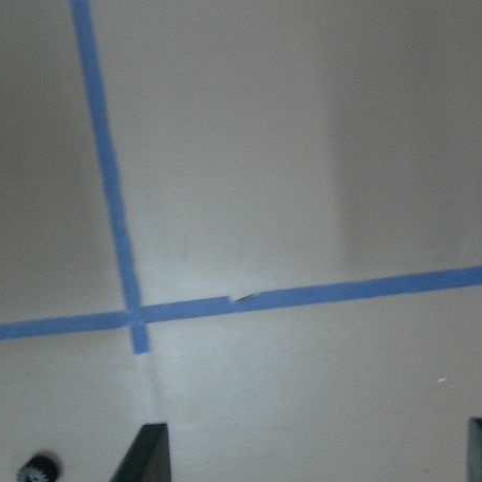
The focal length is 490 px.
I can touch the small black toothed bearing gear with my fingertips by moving 6.1 inches to the left, 3.5 inches down and 5.0 inches forward.
